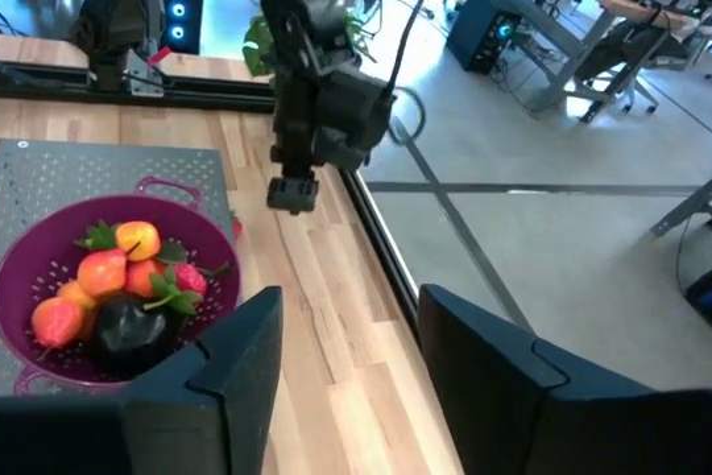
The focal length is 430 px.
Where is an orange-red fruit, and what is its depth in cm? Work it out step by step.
Pixel: (139, 239)
Edge pixels: (117, 245), (158, 235)
Apparent size = √((158 - 117)² + (245 - 235)²) = 42 px
True size ≈ 2.9 cm
Depth = focal length · true size / apparent size = 430 · 2.9 / 42 = 29.7 cm
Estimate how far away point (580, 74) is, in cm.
321.2
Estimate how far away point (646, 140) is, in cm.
361.4
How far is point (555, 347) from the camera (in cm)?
7.1
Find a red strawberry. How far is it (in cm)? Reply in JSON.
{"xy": [191, 281], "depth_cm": 29.2}
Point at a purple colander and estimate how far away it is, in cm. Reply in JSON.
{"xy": [38, 264], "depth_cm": 29.6}
